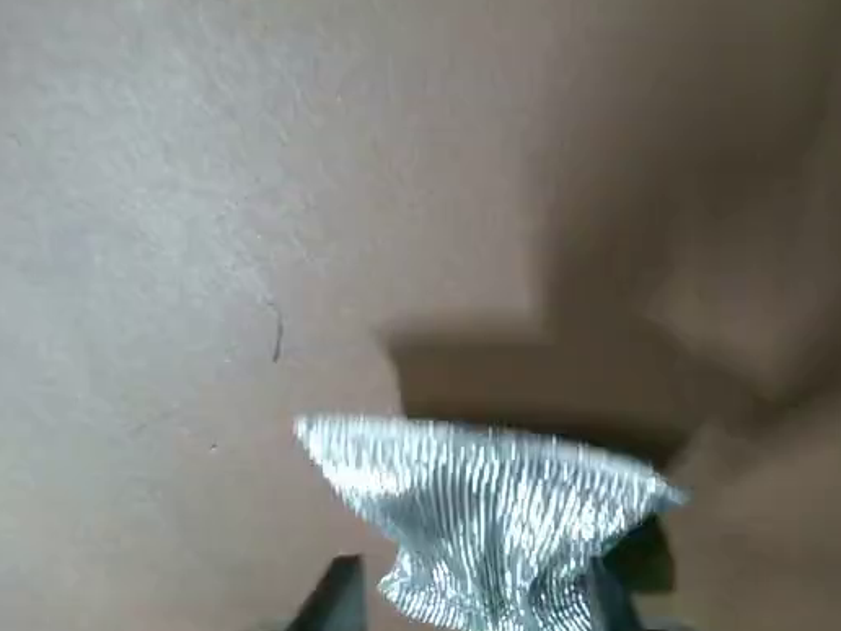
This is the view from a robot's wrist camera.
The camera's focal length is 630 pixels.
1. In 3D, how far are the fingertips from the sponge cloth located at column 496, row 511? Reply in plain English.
Estimated at 23mm.
